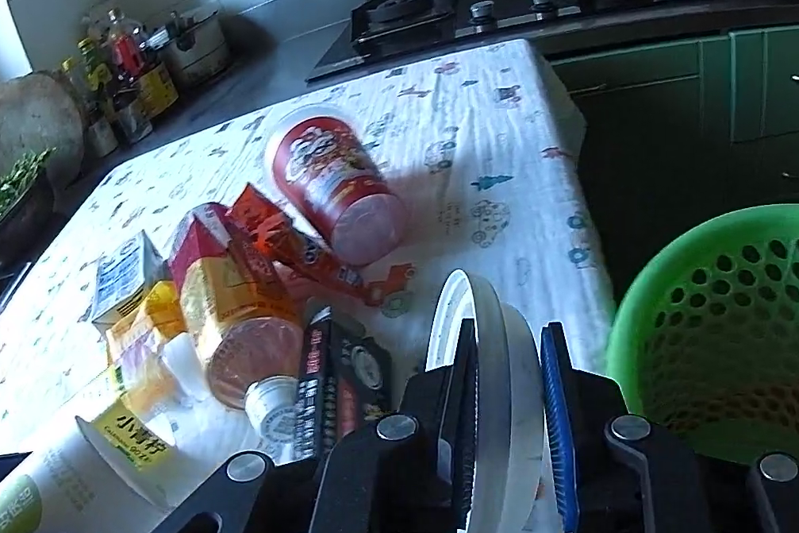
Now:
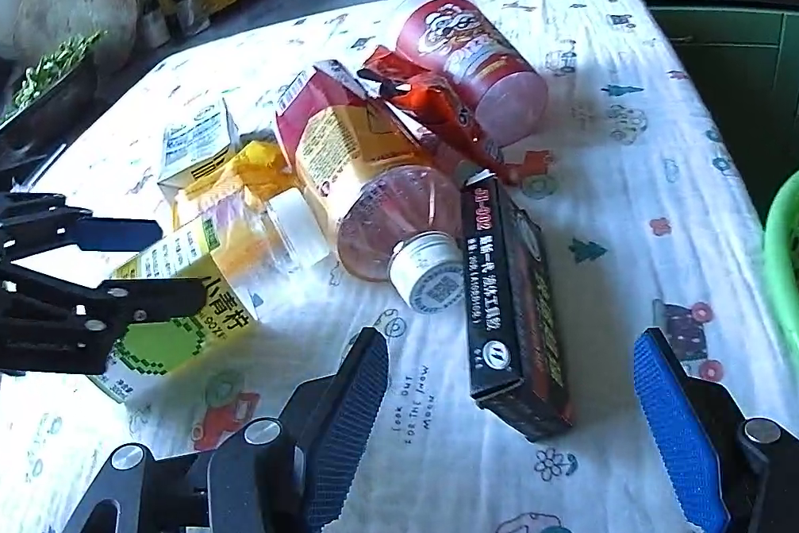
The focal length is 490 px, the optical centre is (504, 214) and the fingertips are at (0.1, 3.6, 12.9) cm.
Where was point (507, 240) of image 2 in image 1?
[331, 381]
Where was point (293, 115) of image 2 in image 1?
[178, 263]
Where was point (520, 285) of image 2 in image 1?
[336, 425]
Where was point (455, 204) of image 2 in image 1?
[297, 346]
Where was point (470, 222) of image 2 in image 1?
[304, 365]
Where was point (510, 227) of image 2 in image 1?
[338, 366]
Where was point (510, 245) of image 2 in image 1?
[334, 385]
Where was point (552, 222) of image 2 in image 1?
[403, 343]
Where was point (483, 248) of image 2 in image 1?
[309, 392]
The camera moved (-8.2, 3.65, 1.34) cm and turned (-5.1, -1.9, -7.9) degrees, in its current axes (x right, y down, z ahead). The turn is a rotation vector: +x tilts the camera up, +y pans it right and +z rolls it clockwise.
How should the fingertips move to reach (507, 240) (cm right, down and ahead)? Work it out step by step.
Match in image 1: (331, 381)
Lens distortion: too large to triangulate
Estimated depth ≈ 19.7 cm
Right of the camera = (x - centre x) × depth / focal length = (507 - 504) × 19.7 / 490 = 0.1 cm
Down from the camera = (y - centre y) × depth / focal length = (240 - 214) × 19.7 / 490 = 1.0 cm
From the fingertips = (right, down, depth) - fingertips = (0.1, 1.0, 19.7) - (0.1, 3.6, 12.9) = (0.0, -2.6, 6.8) cm
Would closing now pinch that exact spot? no
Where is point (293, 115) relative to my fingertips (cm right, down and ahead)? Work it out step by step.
Match in image 1: (178, 263)
Lens distortion: too large to triangulate
Estimated depth ≈ 26.6 cm
Right of the camera ≈ -12.5 cm
Down from the camera ≈ -5.8 cm
From the fingertips = (right, down, depth) - fingertips = (-12.5, -5.8, 26.6) - (0.1, 3.6, 12.9) = (-12.6, -9.4, 13.7) cm
Would closing now pinch that exact spot? no
